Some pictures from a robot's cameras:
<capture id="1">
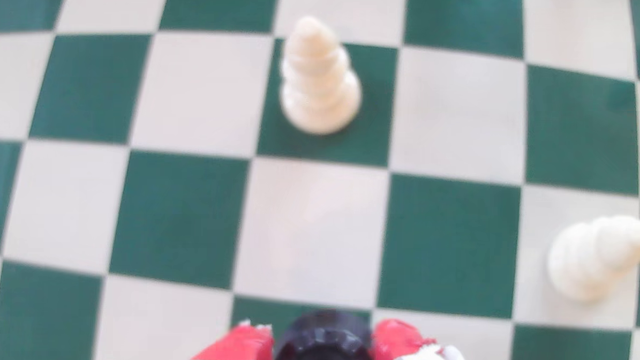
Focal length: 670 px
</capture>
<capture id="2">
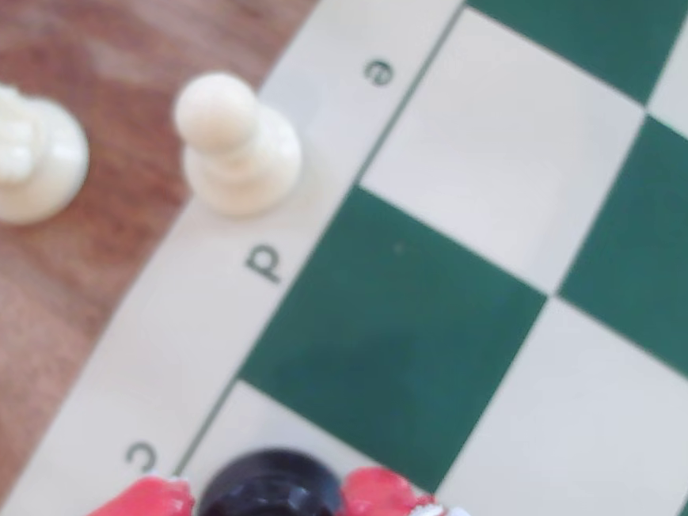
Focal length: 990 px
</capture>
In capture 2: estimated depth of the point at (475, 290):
15 centimeters.
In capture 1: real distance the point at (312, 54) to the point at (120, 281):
8 centimeters.
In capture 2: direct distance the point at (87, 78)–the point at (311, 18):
4 centimeters.
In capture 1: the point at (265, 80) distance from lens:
18 centimeters.
